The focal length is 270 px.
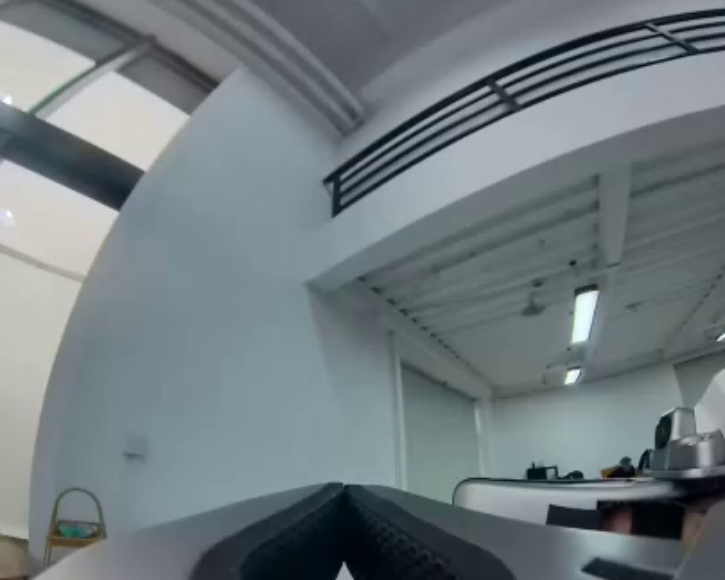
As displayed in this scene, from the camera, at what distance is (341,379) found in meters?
1.82

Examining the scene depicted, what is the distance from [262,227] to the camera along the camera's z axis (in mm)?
1765

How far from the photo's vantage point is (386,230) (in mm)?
1577

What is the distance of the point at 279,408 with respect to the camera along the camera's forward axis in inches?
51.55

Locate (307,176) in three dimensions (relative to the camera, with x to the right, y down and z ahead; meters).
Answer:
(-0.497, -1.079, 2.520)

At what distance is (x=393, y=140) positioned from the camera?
2.35 metres

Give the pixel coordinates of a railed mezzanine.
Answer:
(569, 78)

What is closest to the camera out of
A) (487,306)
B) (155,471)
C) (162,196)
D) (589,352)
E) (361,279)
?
(155,471)

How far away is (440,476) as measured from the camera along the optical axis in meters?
2.81

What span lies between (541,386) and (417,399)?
3396 millimetres

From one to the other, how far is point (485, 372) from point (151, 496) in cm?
472.0

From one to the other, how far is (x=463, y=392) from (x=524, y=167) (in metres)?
4.09

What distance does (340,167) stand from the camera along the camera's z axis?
8.623 ft

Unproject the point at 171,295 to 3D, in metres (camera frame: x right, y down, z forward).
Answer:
(-0.873, -0.010, 1.087)

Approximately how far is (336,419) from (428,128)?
226.4cm

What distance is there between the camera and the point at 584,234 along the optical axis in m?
1.77

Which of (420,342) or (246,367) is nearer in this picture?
(246,367)

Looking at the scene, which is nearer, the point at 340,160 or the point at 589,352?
the point at 340,160
